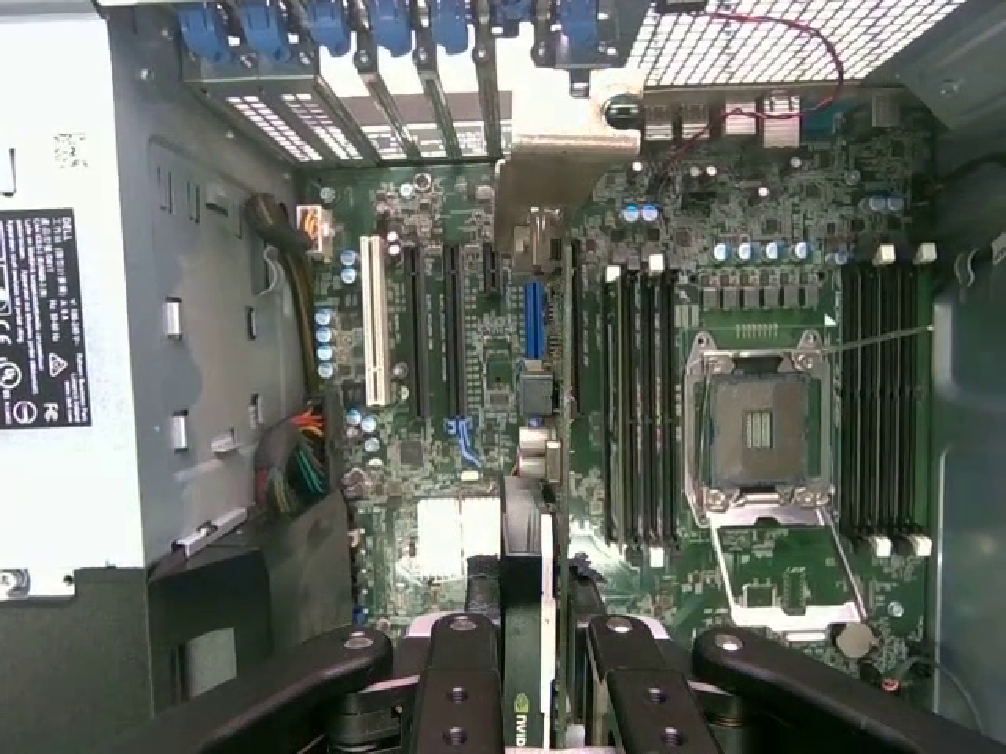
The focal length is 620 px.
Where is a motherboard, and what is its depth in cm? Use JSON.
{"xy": [745, 294], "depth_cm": 31.5}
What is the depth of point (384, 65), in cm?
21.3
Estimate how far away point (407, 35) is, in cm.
20.1
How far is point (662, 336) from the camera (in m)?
0.320
